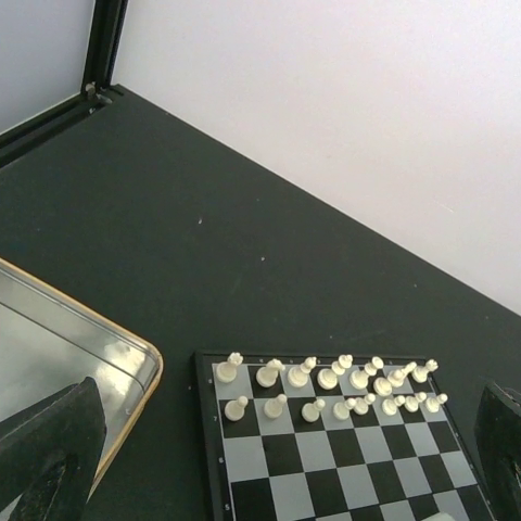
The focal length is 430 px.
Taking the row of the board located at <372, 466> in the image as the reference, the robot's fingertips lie above it.
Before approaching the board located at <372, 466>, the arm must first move 0.069 m right and 0.245 m down.
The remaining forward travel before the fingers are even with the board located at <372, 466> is 0.184 m.
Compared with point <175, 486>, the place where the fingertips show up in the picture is higher.
